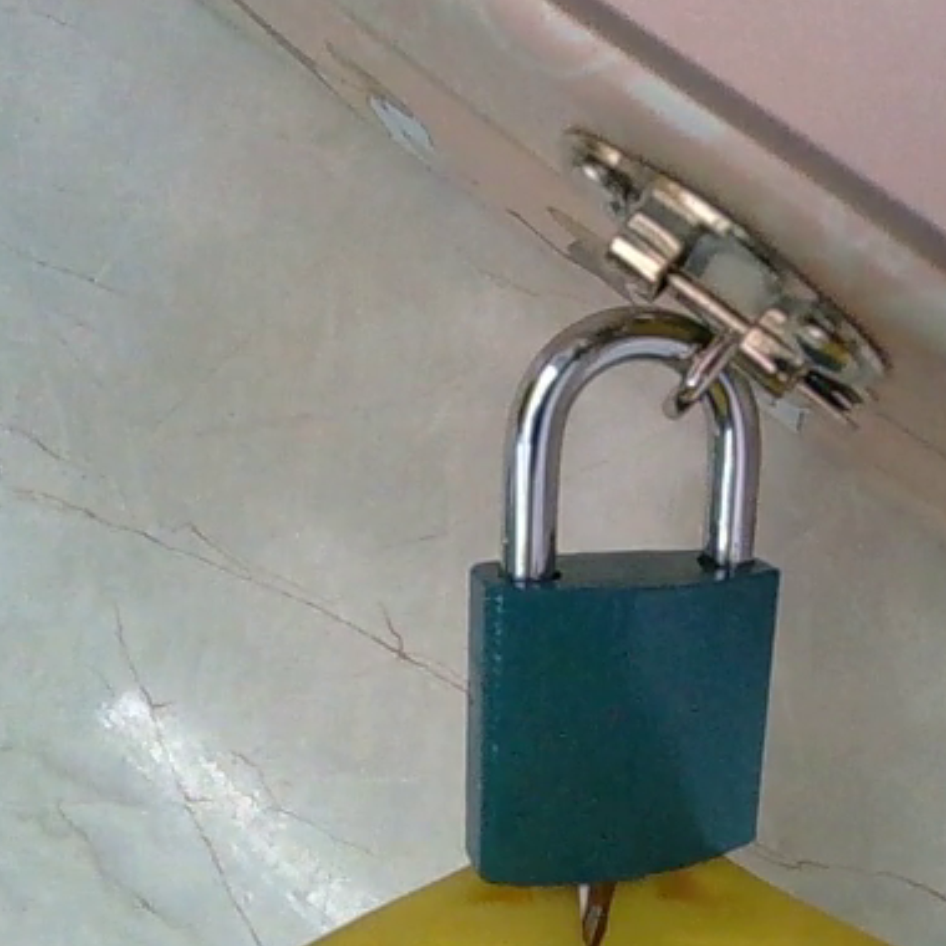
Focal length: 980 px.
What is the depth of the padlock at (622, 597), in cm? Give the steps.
Actual size ≈ 2.4 cm
Edges: (471, 595), (775, 601)
Size in the image = √((775 − 471)² + (601 − 595)²) = 304 px
Depth = focal length × actual size ÷ size in the image = 980 × 2.4 ÷ 304 = 7.7 cm
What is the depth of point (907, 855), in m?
0.12
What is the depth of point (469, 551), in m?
0.14
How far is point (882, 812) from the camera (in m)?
0.12
